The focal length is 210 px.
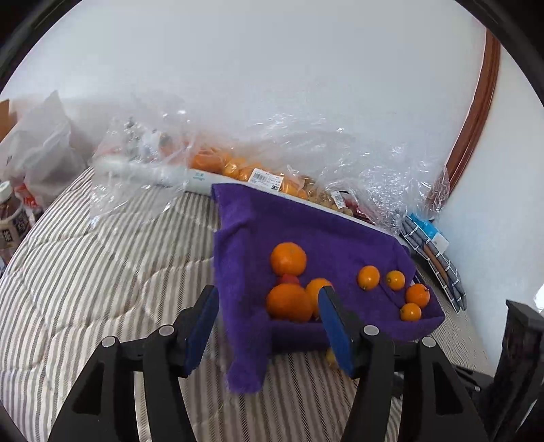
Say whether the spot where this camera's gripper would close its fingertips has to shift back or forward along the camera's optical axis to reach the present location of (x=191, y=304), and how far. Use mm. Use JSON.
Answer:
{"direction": "forward", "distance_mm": 35}

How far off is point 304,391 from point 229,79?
19.04 inches

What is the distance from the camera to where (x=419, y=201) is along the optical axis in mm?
361

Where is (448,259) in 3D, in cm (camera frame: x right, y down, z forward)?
(58.0, 8.0, 49.1)

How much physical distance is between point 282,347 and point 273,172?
31.0 cm

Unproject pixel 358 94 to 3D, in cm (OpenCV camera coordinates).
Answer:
(20.5, -32.5, 37.1)

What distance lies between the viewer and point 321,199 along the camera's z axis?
395 mm

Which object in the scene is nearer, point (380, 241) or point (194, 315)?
point (194, 315)

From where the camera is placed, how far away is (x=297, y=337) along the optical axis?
0.14 metres

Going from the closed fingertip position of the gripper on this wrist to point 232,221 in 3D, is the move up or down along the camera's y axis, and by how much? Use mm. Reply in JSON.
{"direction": "up", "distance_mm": 49}

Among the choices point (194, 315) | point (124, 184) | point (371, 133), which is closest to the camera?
point (194, 315)

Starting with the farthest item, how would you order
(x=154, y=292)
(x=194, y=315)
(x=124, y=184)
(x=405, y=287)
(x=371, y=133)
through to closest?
(x=371, y=133) > (x=405, y=287) > (x=124, y=184) > (x=154, y=292) > (x=194, y=315)

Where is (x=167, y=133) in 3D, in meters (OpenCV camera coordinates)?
(-0.133, -0.133, 0.228)

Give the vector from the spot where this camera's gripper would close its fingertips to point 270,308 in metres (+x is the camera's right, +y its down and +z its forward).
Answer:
(0.001, 0.023, 0.029)

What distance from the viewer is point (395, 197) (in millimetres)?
393

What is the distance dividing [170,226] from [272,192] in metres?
0.17

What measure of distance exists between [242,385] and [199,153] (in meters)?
0.34

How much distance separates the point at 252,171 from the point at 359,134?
0.28 m

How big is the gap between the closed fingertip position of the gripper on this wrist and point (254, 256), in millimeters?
78

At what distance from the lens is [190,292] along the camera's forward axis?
0.572ft

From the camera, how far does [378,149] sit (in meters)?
0.41

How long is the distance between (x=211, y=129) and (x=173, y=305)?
13.51 inches

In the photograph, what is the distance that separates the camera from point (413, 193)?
0.36m

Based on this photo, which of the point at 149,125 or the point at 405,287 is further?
the point at 405,287

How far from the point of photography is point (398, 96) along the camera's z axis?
37.3 cm

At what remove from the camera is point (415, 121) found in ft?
1.38

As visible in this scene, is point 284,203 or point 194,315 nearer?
point 194,315
